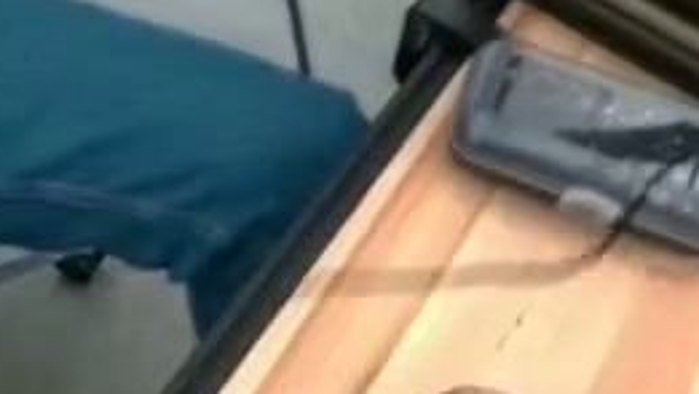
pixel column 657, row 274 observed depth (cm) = 43.0
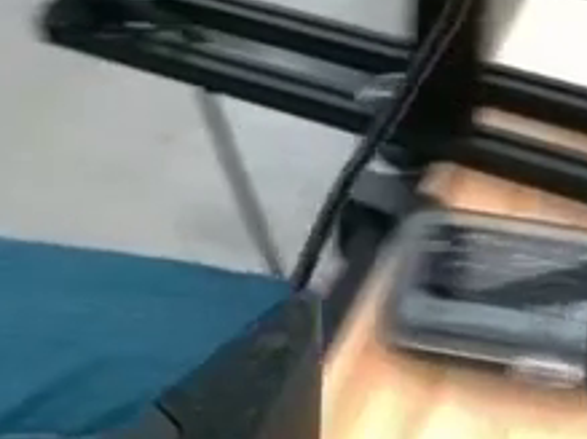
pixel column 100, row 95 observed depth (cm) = 165.6
